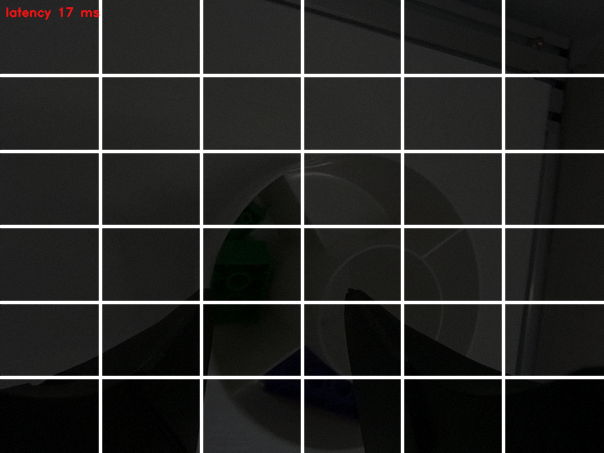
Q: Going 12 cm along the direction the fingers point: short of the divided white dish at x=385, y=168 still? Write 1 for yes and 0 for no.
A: 0
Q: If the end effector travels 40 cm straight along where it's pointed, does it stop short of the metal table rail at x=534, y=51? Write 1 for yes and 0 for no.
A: 0
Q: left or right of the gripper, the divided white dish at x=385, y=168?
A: right
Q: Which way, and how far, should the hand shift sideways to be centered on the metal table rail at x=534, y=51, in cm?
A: right by 22.1
